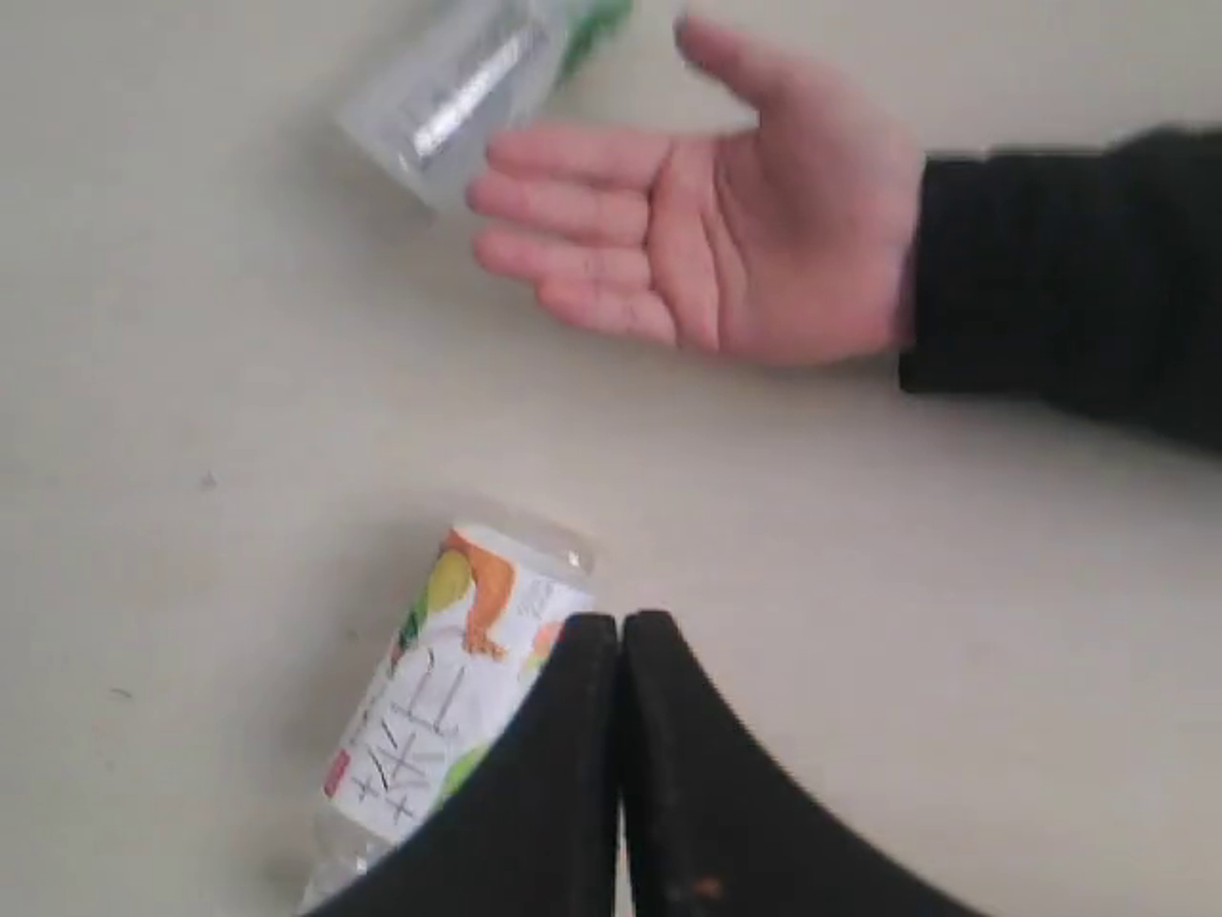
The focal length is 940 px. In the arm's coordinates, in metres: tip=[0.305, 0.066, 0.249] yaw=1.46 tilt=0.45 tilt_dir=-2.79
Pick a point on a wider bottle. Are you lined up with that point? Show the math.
Wider bottle: pixel (449, 696)
Going straight down, the gripper lands at: (738, 535)
Gap right in the picture ≈ -0.099 m
Gap up in the picture ≈ -0.055 m
Picture right, in the arm's axes = (cos(yaw), sin(yaw)) = (cos(1.46), sin(1.46)) = (0.111, 0.994)
Picture up, in the arm's axes = (-sin(yaw), cos(yaw)) = (-0.994, 0.111)
Move = gap right × picture right + gap up × picture up = -0.099 × (0.111, 0.994) + (-0.055) × (-0.994, 0.111) = (0.044, -0.105) m
Target = tip + move = (0.305, 0.066) + (0.044, -0.105) = (0.349, -0.039) m
Length of the move = √(0.044² + (-0.105)²) = 0.114 m
Lined up (within 0.02 m)? 0.114 ≥ 0.02, so no
